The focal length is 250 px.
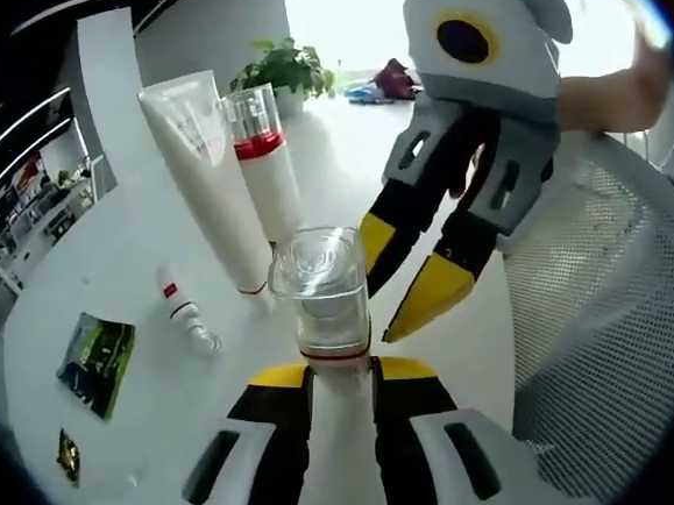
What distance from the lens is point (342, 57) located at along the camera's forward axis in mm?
1769

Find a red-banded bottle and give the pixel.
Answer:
[269,157]

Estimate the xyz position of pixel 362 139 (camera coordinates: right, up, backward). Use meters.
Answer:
(0.059, 0.255, -0.513)

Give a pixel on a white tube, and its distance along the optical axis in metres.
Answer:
(206,175), 0.117 metres

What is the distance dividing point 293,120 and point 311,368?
861 millimetres

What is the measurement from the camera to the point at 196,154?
0.354 ft

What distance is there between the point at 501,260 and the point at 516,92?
0.185m

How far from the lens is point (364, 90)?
896mm

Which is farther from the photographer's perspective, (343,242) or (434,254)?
(434,254)

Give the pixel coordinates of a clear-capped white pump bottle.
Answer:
[326,313]

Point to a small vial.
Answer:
(186, 310)

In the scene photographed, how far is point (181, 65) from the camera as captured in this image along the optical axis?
1.576 m

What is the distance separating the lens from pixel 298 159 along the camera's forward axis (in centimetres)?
45.7

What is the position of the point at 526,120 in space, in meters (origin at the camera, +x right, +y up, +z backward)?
(0.091, 0.062, -0.078)

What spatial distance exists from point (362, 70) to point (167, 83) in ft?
7.863

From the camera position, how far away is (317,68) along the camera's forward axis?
0.736 metres

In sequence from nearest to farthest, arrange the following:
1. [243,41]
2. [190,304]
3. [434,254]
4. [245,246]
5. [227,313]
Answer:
1. [434,254]
2. [245,246]
3. [190,304]
4. [227,313]
5. [243,41]

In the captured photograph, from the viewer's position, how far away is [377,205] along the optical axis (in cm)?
12.4

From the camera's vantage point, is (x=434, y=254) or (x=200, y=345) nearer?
(x=434, y=254)

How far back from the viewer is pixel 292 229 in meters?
0.204
